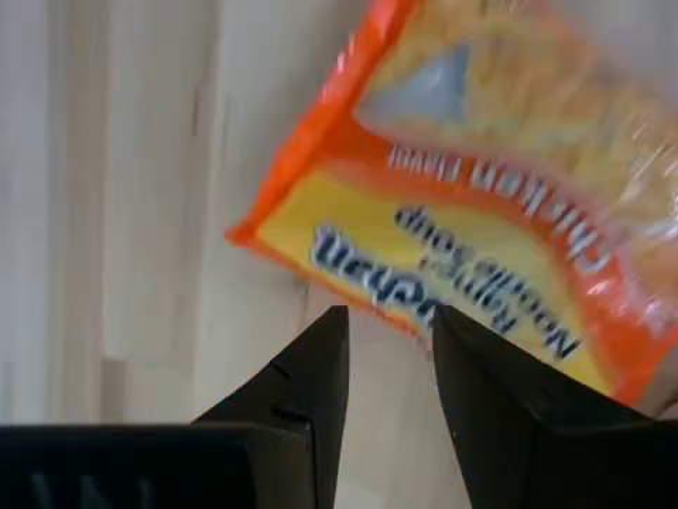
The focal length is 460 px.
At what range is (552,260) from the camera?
134 millimetres

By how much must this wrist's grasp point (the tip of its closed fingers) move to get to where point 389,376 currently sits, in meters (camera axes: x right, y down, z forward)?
(0.005, 0.030, 0.074)

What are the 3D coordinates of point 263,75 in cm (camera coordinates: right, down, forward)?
(-2.8, -6.6, 17.1)

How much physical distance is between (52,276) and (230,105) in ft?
0.36

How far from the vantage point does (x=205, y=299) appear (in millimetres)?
191

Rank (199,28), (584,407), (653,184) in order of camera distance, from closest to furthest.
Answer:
(584,407)
(653,184)
(199,28)

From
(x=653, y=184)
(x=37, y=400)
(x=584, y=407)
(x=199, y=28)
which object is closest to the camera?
(x=584, y=407)

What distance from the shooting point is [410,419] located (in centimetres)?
18.4

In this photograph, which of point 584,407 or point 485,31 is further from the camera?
point 485,31

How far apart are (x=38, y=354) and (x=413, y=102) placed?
0.20 m

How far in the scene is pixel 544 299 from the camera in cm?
13.6

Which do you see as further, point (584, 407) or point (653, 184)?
point (653, 184)

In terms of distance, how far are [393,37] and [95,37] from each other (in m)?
0.12

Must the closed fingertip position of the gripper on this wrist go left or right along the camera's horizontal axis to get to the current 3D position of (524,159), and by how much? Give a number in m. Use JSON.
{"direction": "right", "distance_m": 0.040}

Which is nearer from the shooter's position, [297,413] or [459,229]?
[297,413]

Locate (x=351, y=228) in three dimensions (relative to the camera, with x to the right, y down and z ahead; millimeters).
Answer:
(4, -8, 144)

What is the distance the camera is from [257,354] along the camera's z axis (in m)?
0.19

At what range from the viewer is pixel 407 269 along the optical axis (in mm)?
141

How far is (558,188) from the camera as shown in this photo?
13.2 cm

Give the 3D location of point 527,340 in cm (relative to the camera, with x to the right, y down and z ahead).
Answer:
(5.8, 2.6, 13.9)

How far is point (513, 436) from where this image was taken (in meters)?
0.06

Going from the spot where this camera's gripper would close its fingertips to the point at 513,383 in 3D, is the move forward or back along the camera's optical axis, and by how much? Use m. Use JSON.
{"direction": "back", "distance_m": 0.042}

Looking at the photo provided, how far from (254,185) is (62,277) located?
9.6 centimetres

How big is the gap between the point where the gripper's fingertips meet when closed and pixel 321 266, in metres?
0.05

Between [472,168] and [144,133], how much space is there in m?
0.13

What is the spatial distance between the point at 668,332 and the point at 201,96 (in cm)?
18.0

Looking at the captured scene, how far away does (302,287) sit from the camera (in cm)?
18.3
